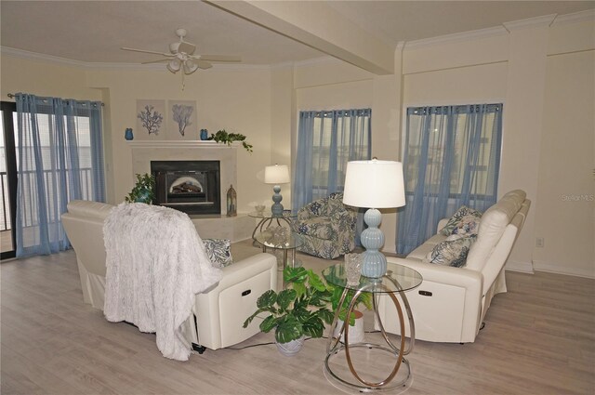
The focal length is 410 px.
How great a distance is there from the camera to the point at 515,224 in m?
3.29

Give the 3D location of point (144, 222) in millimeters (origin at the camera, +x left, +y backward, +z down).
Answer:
(1122, -3000, 184)

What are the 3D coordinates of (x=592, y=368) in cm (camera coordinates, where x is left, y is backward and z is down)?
(-207, -287, 120)

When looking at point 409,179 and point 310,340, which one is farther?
point 409,179

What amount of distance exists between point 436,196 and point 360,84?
6.57 ft

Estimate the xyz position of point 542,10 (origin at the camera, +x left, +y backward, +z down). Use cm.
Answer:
(-257, -430, -196)

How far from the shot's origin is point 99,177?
663 centimetres

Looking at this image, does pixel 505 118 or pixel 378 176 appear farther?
pixel 505 118

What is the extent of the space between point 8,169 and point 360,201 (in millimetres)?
5286

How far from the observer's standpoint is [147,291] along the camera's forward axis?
10.1ft

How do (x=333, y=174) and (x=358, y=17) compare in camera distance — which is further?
(x=333, y=174)

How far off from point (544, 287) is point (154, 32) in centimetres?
528

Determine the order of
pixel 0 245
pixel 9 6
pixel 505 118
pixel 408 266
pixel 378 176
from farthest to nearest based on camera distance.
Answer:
1. pixel 0 245
2. pixel 505 118
3. pixel 9 6
4. pixel 408 266
5. pixel 378 176

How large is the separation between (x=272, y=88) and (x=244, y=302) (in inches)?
179

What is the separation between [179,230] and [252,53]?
3964 millimetres

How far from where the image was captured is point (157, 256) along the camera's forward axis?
9.61 ft

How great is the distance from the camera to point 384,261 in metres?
2.81

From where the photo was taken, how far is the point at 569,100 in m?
4.65

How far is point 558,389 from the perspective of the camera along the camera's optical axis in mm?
2617

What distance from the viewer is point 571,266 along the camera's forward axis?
15.9 ft

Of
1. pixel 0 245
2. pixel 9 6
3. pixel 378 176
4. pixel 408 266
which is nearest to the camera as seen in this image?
pixel 378 176

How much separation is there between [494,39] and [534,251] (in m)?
2.62

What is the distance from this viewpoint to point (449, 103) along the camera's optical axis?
5.35 meters
